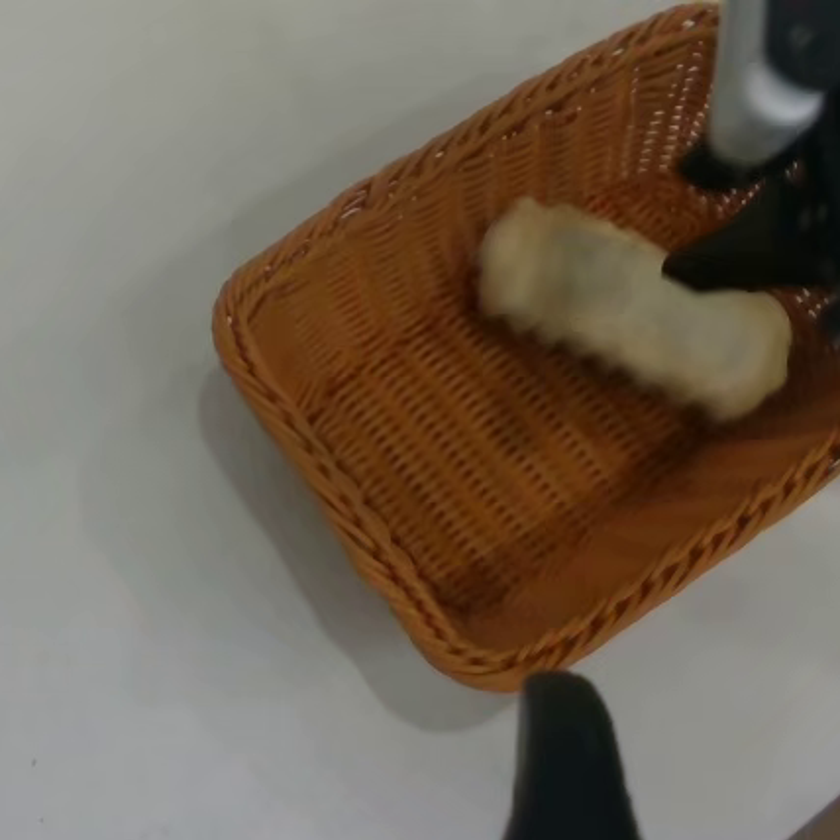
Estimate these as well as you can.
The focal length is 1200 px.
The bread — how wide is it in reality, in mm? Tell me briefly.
I'd estimate 55 millimeters.
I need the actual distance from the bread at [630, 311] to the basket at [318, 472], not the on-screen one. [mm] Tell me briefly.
That's roughly 167 millimeters.
